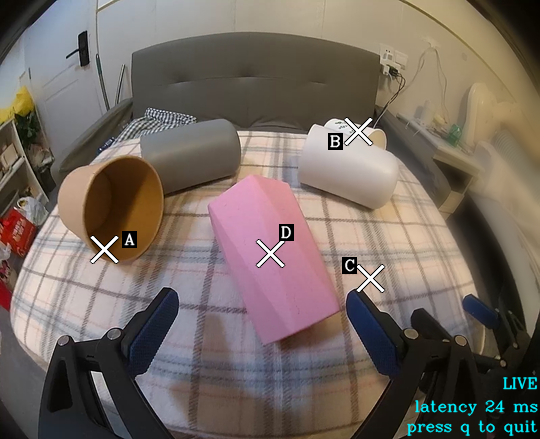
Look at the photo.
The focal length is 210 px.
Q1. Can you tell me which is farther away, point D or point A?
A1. point A

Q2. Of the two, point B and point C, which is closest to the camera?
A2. point C

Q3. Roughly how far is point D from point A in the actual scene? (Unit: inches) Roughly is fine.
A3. 6 inches

